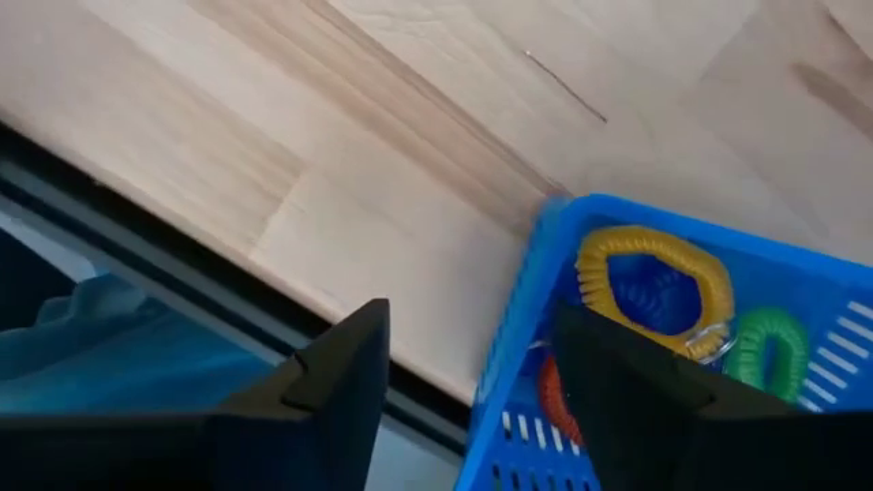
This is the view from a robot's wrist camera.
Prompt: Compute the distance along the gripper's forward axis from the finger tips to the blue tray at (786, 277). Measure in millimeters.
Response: roughly 60 millimeters

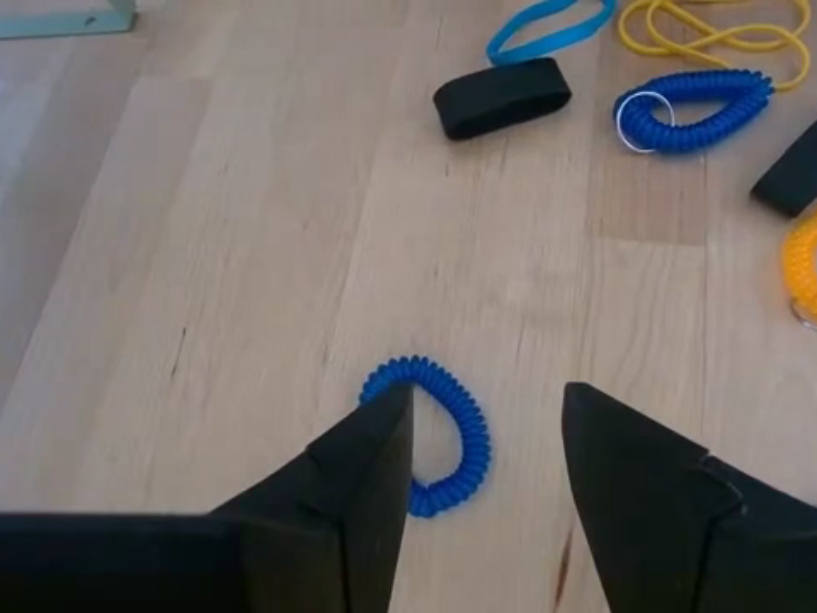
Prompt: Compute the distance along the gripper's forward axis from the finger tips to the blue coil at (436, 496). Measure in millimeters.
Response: roughly 62 millimeters

